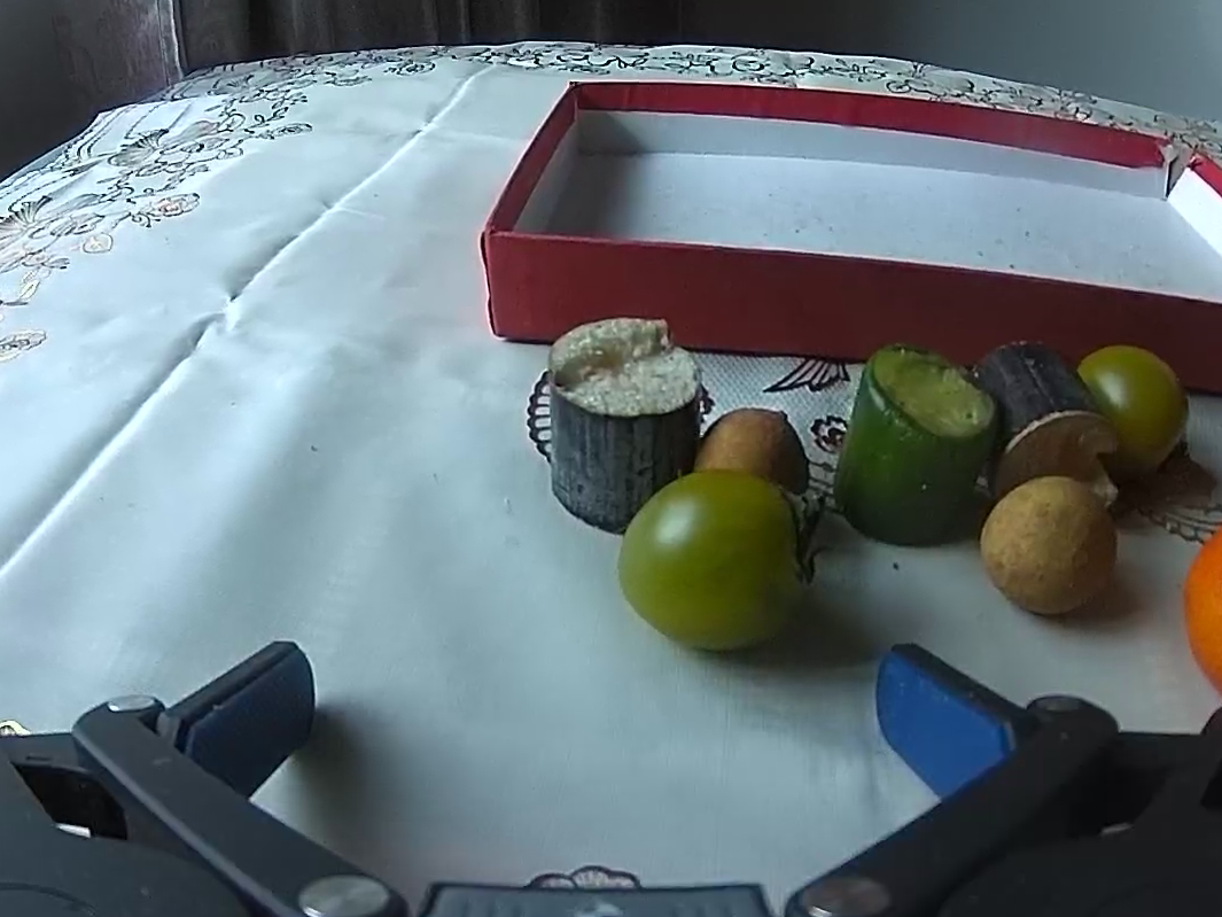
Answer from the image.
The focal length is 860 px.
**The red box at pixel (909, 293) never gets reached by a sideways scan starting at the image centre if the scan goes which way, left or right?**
left

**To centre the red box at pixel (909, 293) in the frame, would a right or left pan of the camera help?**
right

